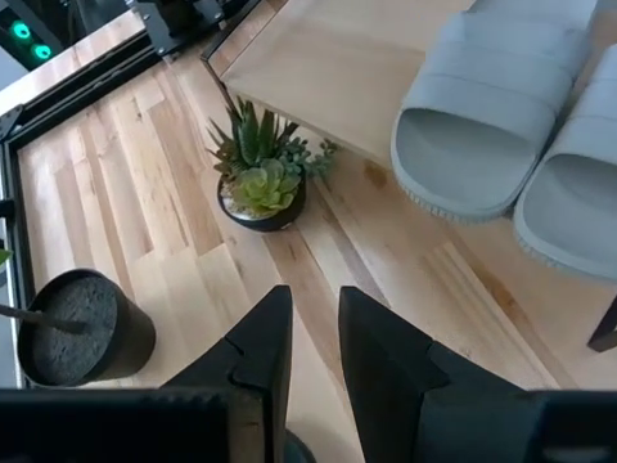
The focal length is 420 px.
1. My hand camera: how far up or down to the grey slide at 482,103 from my aim, in cm?
up by 4.4
2. By how much, and which way, is the grey slide at 482,103 off to the side of the gripper, in cm?
right by 11.4
3. How far from the camera would you say the grey slide at 482,103 is, in cm? Leave out the unit.
26.0
